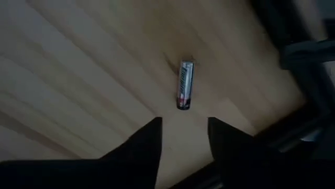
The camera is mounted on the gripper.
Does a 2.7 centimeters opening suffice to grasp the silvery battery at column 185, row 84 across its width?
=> Yes.
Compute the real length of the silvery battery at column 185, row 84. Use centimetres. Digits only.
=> 5
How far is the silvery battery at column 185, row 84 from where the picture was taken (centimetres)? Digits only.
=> 17
